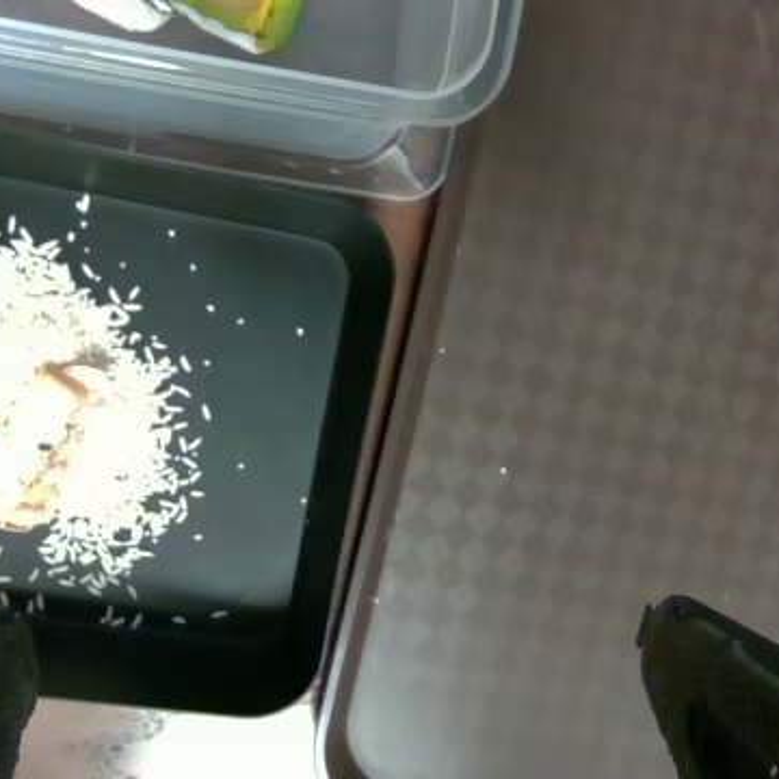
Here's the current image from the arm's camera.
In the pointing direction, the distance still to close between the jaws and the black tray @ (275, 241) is 200 mm.
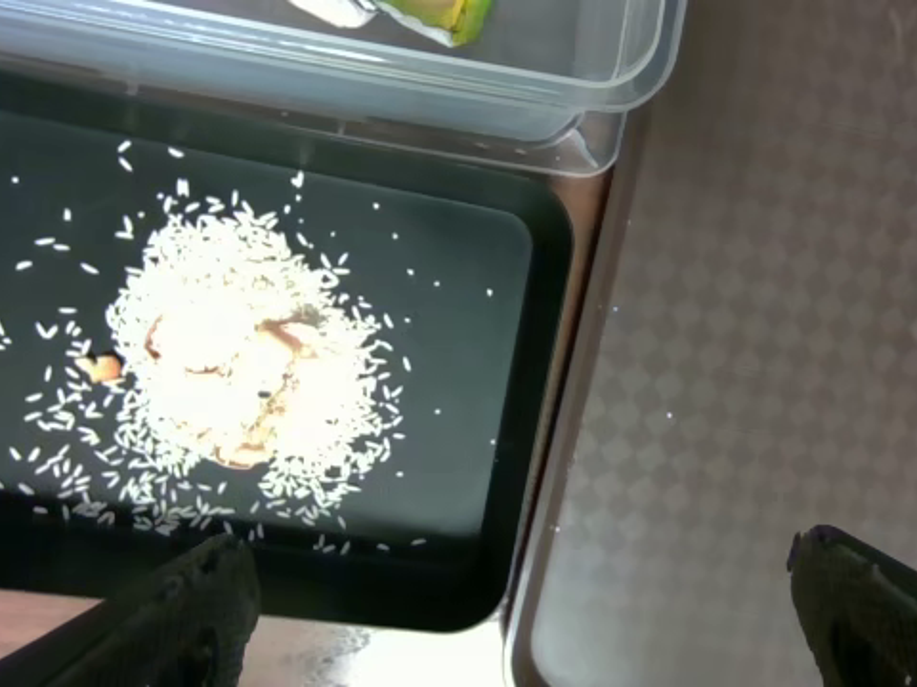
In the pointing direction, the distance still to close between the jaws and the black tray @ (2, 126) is 188 mm.
